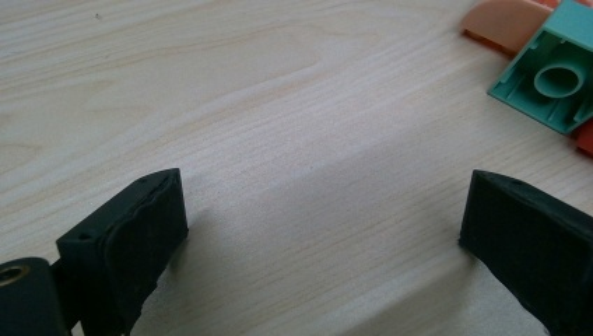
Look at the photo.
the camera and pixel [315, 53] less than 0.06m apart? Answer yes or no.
No.

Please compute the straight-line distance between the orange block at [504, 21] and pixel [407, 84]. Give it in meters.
0.048

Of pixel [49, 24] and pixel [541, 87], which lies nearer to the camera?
pixel [541, 87]

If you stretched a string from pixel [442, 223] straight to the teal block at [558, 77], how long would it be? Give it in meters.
0.069

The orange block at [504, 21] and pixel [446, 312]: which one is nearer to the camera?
pixel [446, 312]

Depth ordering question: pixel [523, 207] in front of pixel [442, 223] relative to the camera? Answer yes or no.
Yes.

